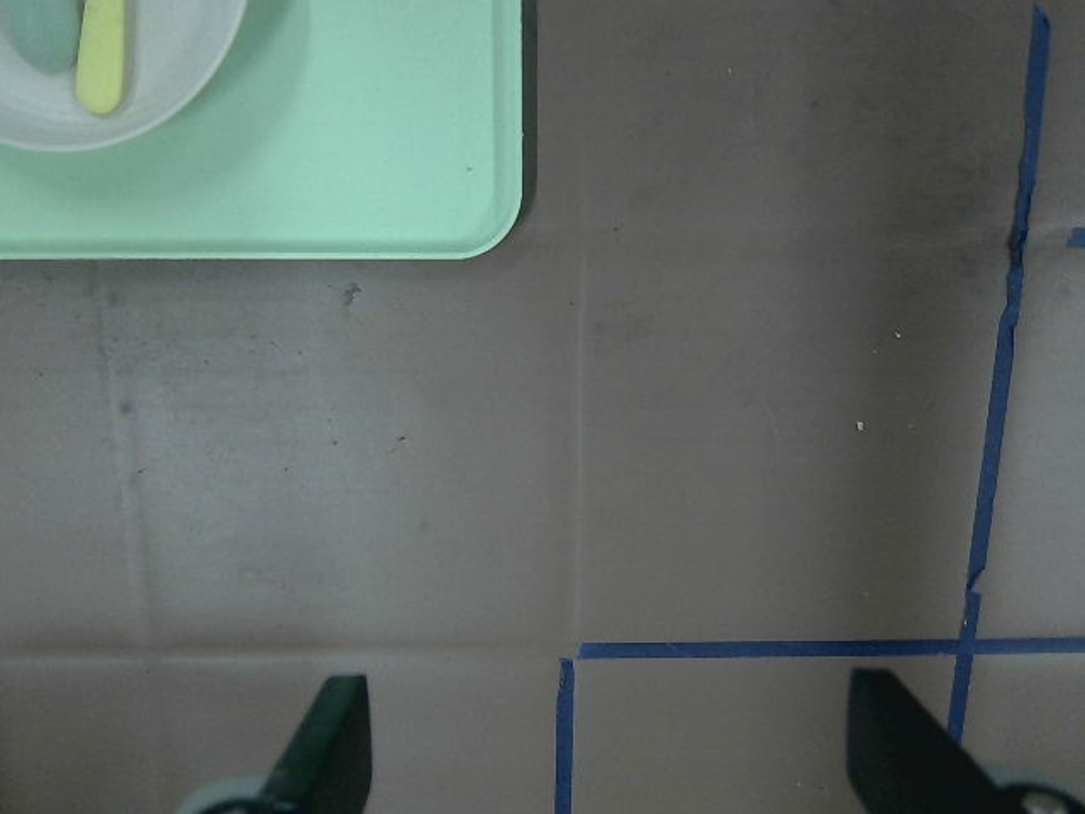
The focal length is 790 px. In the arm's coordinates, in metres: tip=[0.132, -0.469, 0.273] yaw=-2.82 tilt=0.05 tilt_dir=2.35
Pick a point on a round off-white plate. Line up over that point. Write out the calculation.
Round off-white plate: at (178, 38)
Going straight down, the gripper lands at: (561, 443)
Error right in the picture ≈ -0.180 m
Error up in the picture ≈ 0.206 m
Picture right, in the arm's axes = (cos(yaw), sin(yaw)) = (cos(-2.82), sin(-2.82)) = (-0.949, -0.316)
Picture up, in the arm's axes = (-sin(yaw), cos(yaw)) = (0.316, -0.949)
Move = error right × picture right + error up × picture up = -0.180 × (-0.949, -0.316) + 0.206 × (0.316, -0.949) = (0.236, -0.139) m
Goal = tip + move = (0.132, -0.469) + (0.236, -0.139) = (0.368, -0.608) m
Distance to move = √(0.236² + (-0.139)²) = 0.274 m
Already lined up (within 0.02 m)? 0.274 ≥ 0.02, so no
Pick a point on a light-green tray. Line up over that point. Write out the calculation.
Light-green tray: at (351, 131)
Going straight down, the gripper lands at: (561, 443)
Error right in the picture ≈ -0.101 m
Error up in the picture ≈ 0.162 m
Picture right, in the arm's axes = (cos(yaw), sin(yaw)) = (cos(-2.82), sin(-2.82)) = (-0.949, -0.316)
Picture up, in the arm's axes = (-sin(yaw), cos(yaw)) = (0.316, -0.949)
Move = error right × picture right + error up × picture up = -0.101 × (-0.949, -0.316) + 0.162 × (0.316, -0.949) = (0.147, -0.122) m
Goal = tip + move = (0.132, -0.469) + (0.147, -0.122) = (0.279, -0.591) m
Distance to move = √(0.147² + (-0.122)²) = 0.191 m
Already lined up (within 0.02 m)? 0.191 ≥ 0.02, so no
